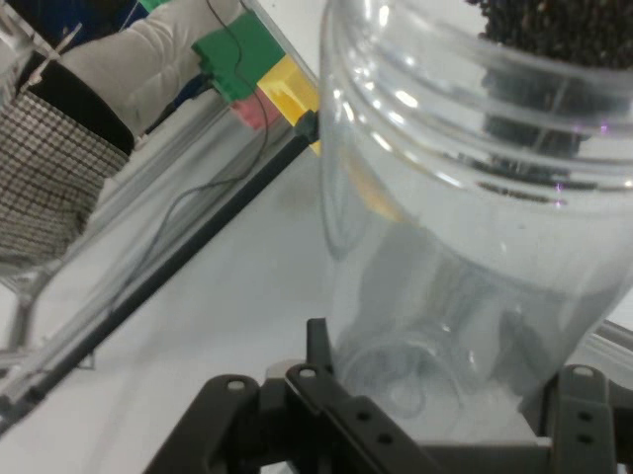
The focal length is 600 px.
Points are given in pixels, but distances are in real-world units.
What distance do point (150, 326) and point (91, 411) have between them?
0.27 m

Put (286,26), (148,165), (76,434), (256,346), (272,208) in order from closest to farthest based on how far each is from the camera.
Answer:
(286,26) → (256,346) → (76,434) → (272,208) → (148,165)

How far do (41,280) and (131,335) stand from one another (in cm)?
125.6

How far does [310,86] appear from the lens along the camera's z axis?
86.3 cm

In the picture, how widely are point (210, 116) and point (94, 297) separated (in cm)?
131.6

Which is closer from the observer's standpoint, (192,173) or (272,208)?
(272,208)

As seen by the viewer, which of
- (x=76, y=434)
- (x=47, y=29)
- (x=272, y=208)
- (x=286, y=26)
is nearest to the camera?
(x=286, y=26)

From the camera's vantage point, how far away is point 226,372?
1.30 m

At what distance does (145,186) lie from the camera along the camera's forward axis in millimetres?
2868

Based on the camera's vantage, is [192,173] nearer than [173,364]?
No

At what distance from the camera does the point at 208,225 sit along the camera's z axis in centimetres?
71.8

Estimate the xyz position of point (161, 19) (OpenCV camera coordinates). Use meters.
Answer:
(-0.428, -0.604, 1.668)

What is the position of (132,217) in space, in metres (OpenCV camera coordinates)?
(-0.826, -0.086, 2.687)

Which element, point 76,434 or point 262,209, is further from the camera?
point 262,209

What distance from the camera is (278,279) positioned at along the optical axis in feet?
4.77

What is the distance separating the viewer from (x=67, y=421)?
5.230ft

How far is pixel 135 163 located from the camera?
3198 millimetres

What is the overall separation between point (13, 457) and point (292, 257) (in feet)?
3.10

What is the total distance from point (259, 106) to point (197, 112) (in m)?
1.17

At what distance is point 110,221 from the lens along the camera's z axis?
280.2 centimetres

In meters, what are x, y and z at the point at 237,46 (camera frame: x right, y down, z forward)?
(-0.274, -0.664, 2.093)

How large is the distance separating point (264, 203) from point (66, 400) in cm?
78.8

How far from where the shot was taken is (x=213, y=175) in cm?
240.5
